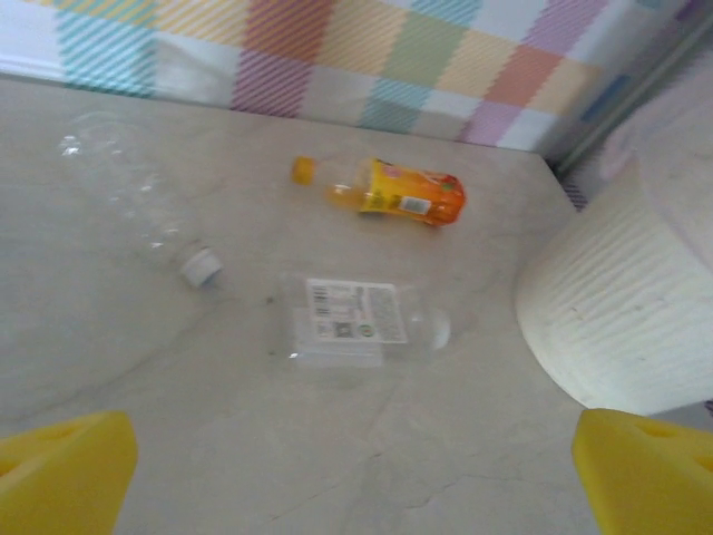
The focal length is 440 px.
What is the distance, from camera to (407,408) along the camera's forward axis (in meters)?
0.397

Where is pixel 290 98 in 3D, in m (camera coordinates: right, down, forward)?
(-0.076, -0.216, 0.554)

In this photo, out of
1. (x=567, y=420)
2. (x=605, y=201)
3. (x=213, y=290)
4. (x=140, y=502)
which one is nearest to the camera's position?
(x=140, y=502)

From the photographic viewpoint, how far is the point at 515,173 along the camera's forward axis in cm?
71.0

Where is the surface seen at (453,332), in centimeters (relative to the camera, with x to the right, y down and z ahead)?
(11.1, 6.8, 47.0)

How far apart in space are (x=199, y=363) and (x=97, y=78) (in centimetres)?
34.4

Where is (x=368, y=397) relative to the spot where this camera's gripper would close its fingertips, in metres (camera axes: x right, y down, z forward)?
(0.015, 0.079, 0.296)

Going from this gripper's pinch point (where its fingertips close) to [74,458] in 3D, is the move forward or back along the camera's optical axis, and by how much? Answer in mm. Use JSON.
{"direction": "back", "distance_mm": 18}

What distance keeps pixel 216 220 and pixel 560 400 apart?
41.1 cm

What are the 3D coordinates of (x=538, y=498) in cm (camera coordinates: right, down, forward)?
(17.2, 20.9, 39.4)

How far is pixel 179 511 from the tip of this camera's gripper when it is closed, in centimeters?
26.2

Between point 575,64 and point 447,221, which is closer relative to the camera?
point 447,221

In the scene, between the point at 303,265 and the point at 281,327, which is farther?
the point at 303,265

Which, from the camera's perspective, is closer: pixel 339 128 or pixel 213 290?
pixel 213 290

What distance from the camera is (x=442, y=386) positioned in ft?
1.395

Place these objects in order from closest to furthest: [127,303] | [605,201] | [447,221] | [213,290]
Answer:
1. [127,303]
2. [213,290]
3. [605,201]
4. [447,221]

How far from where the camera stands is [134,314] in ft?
1.158

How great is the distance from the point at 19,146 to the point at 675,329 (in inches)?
23.71

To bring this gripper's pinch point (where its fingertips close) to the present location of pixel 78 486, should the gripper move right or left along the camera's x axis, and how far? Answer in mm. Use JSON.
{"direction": "left", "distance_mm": 48}

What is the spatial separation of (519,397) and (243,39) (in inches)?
19.08

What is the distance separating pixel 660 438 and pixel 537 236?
601 millimetres

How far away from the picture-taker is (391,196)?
0.486m

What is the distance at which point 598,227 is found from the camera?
0.419m

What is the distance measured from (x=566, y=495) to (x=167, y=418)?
0.364 meters

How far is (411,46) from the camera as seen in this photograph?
1.757ft

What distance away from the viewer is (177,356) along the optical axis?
348 mm

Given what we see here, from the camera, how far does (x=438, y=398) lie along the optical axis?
41.5 cm
